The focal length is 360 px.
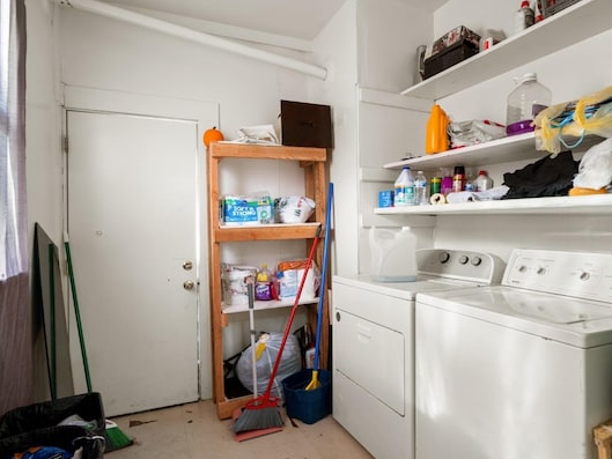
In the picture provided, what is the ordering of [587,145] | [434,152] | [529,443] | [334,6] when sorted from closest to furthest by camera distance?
[529,443]
[587,145]
[434,152]
[334,6]

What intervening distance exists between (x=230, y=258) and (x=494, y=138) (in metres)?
1.82

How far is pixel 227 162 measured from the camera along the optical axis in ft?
8.55

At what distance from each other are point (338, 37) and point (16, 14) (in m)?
1.79

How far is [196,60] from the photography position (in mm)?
2536

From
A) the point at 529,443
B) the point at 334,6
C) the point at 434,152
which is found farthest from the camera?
the point at 334,6

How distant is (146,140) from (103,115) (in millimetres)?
285

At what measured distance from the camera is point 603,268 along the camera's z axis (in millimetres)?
1435

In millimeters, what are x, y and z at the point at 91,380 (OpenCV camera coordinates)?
(-1362, 965, 2246)

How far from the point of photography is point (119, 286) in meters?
2.32

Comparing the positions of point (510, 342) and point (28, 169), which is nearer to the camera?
point (510, 342)

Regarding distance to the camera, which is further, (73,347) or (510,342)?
(73,347)

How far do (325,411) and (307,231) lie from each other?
1.17 meters

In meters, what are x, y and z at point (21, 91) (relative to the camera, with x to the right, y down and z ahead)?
(-1.12, -0.54, 1.41)

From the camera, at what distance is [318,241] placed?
2575 mm

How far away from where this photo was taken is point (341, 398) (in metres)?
2.10

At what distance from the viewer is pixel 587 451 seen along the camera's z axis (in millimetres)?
977

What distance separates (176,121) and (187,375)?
176 cm

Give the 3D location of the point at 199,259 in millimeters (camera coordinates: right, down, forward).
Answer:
(-747, 212, 2496)

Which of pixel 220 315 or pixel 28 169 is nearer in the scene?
pixel 28 169

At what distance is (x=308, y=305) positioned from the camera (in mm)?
2772

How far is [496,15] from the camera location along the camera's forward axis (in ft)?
6.66

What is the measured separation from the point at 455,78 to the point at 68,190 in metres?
2.42
